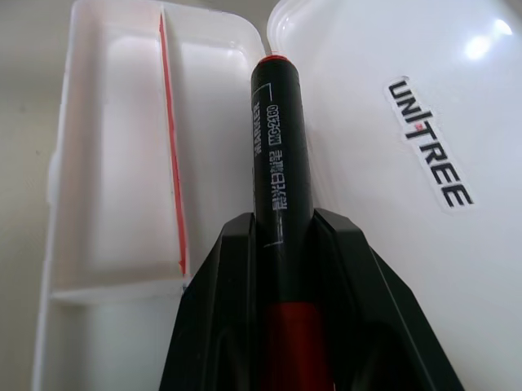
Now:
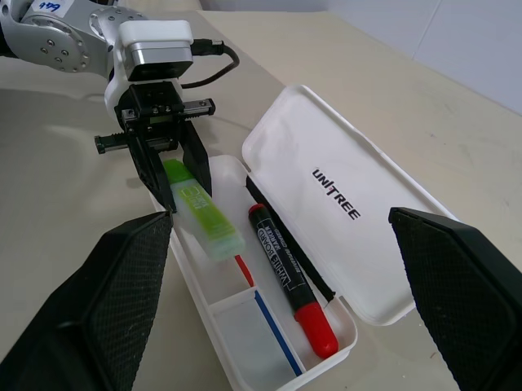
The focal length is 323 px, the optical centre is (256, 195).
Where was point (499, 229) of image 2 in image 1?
out of view
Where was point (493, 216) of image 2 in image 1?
out of view
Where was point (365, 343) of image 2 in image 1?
out of view
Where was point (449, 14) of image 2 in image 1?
out of view
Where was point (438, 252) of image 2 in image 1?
on the gripper
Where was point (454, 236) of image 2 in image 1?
on the gripper
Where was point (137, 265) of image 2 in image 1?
on the gripper
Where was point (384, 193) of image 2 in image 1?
out of view
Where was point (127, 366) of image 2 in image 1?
on the gripper
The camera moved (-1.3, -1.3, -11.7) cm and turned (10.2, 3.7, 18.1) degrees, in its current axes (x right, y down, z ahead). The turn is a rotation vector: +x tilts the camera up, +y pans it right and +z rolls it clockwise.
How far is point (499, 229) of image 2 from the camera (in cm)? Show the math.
Same point in image 1: out of view, so can't triangulate
Depth ≈ 32.6 cm
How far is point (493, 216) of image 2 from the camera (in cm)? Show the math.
Same point in image 1: out of view, so can't triangulate
Depth ≈ 33.9 cm
